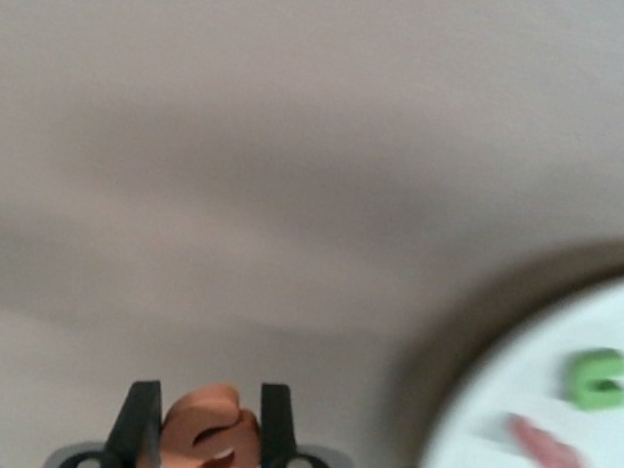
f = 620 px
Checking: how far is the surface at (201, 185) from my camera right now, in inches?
8.6
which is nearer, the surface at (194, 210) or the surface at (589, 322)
surface at (194, 210)
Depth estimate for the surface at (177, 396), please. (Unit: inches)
9.9
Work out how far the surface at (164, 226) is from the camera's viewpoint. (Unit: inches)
8.8
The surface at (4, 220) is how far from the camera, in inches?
8.4
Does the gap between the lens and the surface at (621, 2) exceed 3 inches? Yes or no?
Yes.
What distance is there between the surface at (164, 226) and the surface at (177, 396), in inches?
2.9
